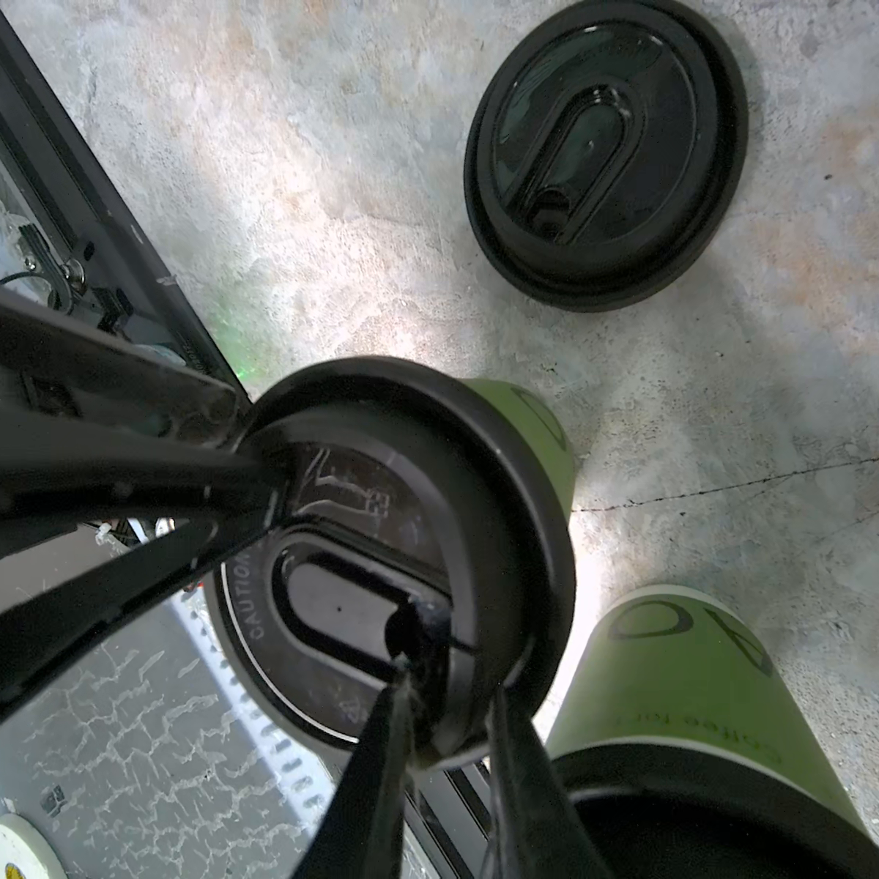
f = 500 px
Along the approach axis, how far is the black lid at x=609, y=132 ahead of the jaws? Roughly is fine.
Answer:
0.11 m.
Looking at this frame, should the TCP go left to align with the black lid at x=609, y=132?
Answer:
No.
